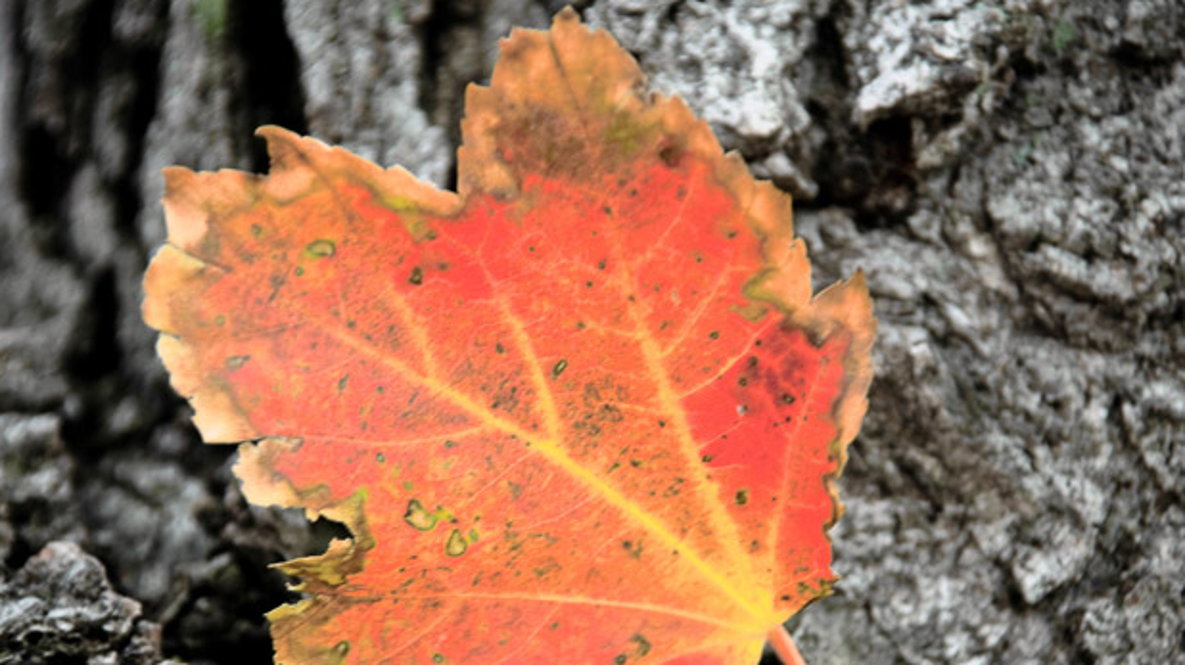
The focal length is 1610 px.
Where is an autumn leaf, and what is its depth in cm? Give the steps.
Location: (524, 397)
Opposite edges: (167, 173), (789, 616)
Size in the image = √((789 − 167)² + (616 − 173)²) = 764 px
True size ≈ 7.2 cm
Distance = focal length × true size / size in the image = 1610 × 7.2 / 764 = 15.2 cm
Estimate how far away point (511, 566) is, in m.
0.154
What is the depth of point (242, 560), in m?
0.176
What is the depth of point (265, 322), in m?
0.148
